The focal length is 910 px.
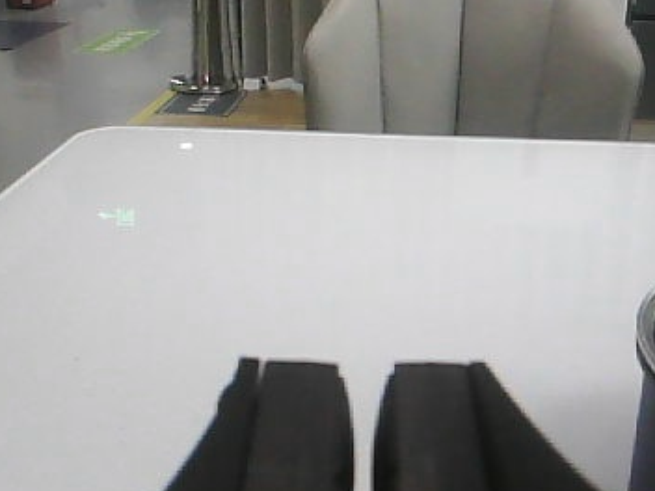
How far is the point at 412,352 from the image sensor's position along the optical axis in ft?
1.720

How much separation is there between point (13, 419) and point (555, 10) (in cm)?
105.9

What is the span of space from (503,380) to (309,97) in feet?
2.806

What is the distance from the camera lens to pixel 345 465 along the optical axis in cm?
9.3

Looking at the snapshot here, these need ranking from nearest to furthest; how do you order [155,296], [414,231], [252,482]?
[252,482], [155,296], [414,231]

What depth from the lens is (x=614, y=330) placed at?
545 mm

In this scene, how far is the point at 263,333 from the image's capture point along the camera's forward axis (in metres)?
0.544

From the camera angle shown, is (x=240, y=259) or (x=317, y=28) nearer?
(x=240, y=259)

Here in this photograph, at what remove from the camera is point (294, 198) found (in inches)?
29.44

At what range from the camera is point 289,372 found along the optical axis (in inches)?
4.17

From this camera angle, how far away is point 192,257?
64.2 centimetres

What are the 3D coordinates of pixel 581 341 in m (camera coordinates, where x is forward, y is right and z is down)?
(0.531, 0.149, 0.056)

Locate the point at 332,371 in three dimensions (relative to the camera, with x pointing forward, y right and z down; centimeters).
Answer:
(10.7, 0.1, 1.5)

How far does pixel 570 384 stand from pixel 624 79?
0.862 meters

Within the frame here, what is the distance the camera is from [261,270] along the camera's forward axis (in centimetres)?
62.4

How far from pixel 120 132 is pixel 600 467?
0.624 meters

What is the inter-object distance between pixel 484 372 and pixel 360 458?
34.0cm

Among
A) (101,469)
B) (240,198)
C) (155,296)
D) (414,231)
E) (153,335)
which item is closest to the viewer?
(101,469)

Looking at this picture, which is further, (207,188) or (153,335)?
(207,188)

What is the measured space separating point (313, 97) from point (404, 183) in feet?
1.762

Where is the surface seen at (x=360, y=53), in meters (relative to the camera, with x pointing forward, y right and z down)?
(1.308, 0.047, -0.279)

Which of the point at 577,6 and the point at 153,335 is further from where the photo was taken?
the point at 577,6

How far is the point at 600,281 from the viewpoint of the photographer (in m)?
0.608
